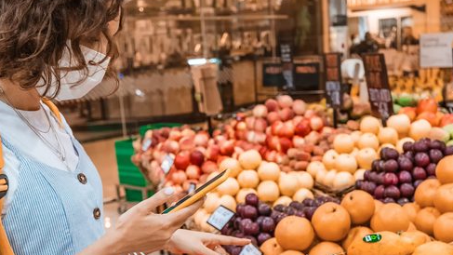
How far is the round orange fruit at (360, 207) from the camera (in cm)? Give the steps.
Edge pixels: (340, 204), (375, 204)
Actual size ≈ 14.6 cm
Size in pixels = 375 - 340 = 35 px
Focal length ≈ 570 px
Depth = focal length · actual size / size in pixels = 570 · 14.6 / 35 = 237.8 cm
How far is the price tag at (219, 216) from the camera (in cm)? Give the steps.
Edge pixels: (228, 208), (212, 227)
Actual size ≈ 13.3 cm
Size in pixels = √((228 - 212)² + (227 - 208)²) = 25 px
Depth = focal length · actual size / size in pixels = 570 · 13.3 / 25 = 303.2 cm
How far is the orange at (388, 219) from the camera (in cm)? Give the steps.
Edge pixels: (370, 219), (411, 219)
Actual size ≈ 16.2 cm
Size in pixels = 411 - 370 = 41 px
Depth = focal length · actual size / size in pixels = 570 · 16.2 / 41 = 225.2 cm
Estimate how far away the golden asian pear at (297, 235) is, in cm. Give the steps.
Edge pixels: (274, 233), (315, 233)
Actual size ≈ 17.0 cm
Size in pixels = 315 - 274 = 41 px
Depth = focal length · actual size / size in pixels = 570 · 17.0 / 41 = 236.3 cm
